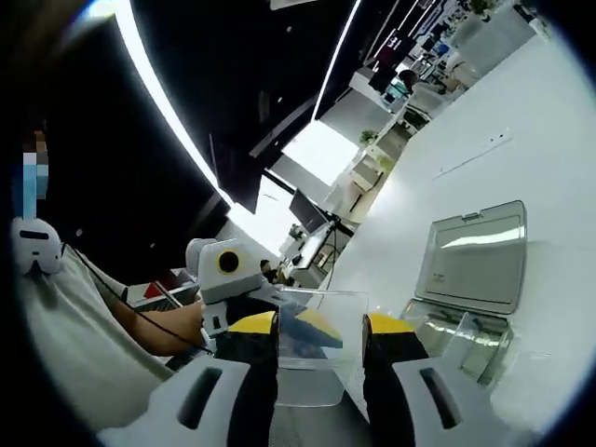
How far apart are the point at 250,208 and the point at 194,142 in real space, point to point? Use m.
1.189 m

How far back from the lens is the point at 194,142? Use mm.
1612 mm

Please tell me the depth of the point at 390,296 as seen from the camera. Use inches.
14.4 in

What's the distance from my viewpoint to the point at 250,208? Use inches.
47.1 in

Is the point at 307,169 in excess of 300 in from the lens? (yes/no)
no

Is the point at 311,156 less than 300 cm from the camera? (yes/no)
no

